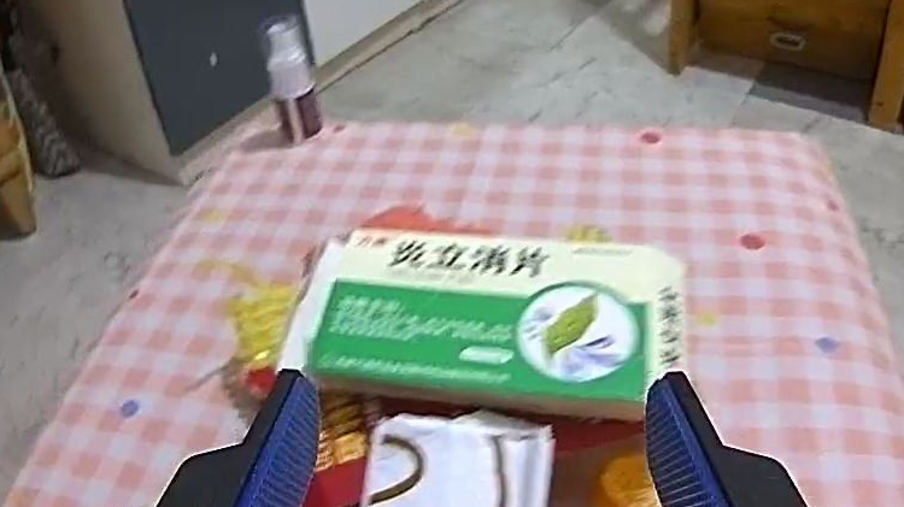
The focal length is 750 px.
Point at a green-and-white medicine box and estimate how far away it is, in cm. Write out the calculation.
Position in the image: (489, 329)
Opposite edges: (296, 312), (686, 336)
Size in the image = sqrt((686 - 296)^2 + (336 - 312)^2) = 391 px
Physical size ≈ 16.4 cm
Depth = focal length * physical size / size in the image = 750 * 16.4 / 391 = 31.5 cm
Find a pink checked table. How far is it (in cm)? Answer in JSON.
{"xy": [749, 233], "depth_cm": 44.2}
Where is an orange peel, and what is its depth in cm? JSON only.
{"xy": [621, 496], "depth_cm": 27.8}
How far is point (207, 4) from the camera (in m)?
1.202
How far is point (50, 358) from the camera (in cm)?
97.0
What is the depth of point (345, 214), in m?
0.485
